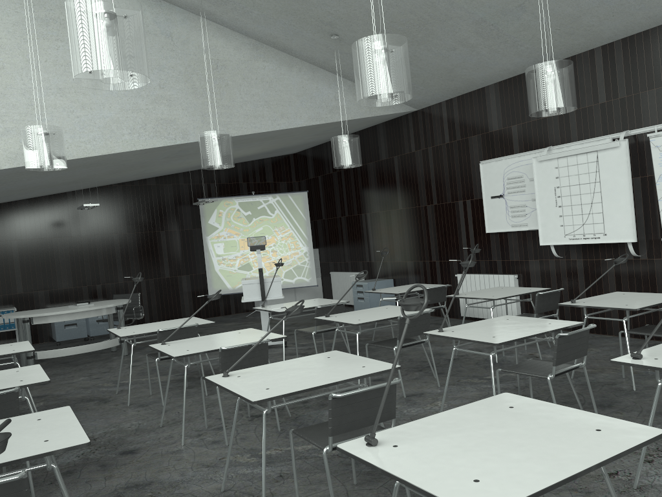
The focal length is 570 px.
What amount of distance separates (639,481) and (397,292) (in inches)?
164

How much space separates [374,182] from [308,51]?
9.91ft

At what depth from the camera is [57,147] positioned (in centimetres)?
523

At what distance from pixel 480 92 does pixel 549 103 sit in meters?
3.62

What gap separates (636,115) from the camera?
609cm

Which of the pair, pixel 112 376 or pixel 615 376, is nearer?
pixel 615 376

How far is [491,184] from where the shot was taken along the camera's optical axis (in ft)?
25.5

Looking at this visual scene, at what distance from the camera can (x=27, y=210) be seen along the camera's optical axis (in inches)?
378

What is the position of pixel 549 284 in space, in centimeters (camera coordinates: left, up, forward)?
(-275, -45, 719)

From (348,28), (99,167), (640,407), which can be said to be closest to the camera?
(640,407)

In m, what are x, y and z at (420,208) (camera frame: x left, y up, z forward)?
(-1.42, 0.64, 9.10)

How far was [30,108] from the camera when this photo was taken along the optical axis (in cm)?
610

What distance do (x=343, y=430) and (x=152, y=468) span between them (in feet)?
5.65

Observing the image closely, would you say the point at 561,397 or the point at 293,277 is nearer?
the point at 561,397

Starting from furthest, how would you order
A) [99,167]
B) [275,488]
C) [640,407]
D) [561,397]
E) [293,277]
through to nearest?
[293,277]
[99,167]
[561,397]
[640,407]
[275,488]

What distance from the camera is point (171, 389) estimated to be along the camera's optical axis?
576cm

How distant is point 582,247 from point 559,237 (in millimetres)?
298

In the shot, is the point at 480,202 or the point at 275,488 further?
the point at 480,202

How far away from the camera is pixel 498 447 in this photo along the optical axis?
193 centimetres

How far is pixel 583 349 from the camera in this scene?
3738mm

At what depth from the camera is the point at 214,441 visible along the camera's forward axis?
4152 millimetres

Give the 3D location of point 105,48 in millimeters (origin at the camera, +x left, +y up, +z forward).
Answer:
(1043, 924, 2648)

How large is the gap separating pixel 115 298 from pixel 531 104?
7218 mm
